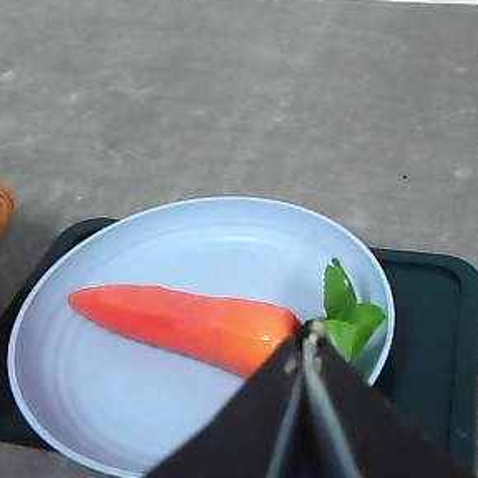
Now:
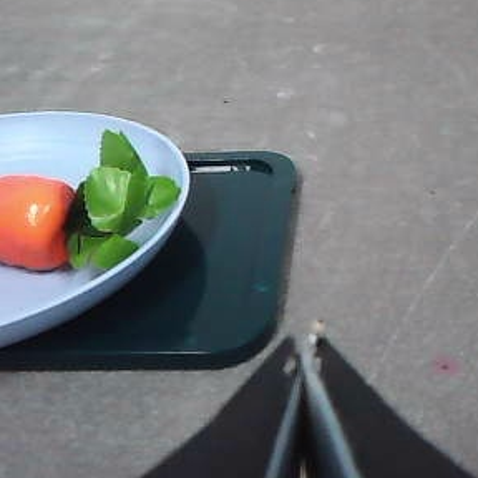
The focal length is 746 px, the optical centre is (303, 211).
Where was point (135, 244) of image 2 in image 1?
hidden
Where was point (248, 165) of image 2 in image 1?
[435, 271]
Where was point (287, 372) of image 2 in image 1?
on the gripper
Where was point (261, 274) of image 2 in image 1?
[458, 411]
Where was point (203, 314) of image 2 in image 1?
hidden
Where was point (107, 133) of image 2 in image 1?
[327, 266]
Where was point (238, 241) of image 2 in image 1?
[432, 364]
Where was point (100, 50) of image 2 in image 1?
[279, 94]
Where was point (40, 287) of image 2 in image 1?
hidden
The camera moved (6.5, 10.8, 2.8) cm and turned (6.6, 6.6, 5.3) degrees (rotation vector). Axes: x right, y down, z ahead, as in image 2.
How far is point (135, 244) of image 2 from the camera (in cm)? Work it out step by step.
Same point in image 1: hidden, so can't triangulate
Depth by eye ≈ 32.5 cm
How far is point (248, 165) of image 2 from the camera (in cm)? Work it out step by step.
Same point in image 1: (435, 271)
Lens distortion: small
With the camera's turn undone = (435, 271) rotated by (-6.6, -6.6, -5.3) degrees = (358, 349)
Shift in y = 349 − 165 = 184 px
Pixels from centre = 349 − 211 = 138 px
Depth = (focal length × move down − pixels from centre × move ahead) / shift = (746 × 10.8 − 138 × 2.8) / 184 = (8056.8 − 386.4) / 184 = 7670.4 / 184 = 41.7 cm
